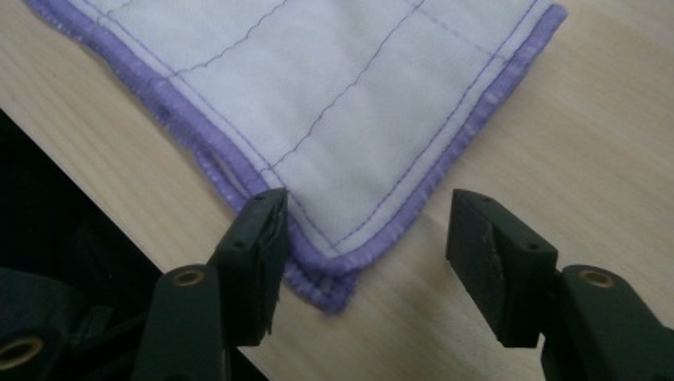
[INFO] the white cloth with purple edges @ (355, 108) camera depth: 13 cm
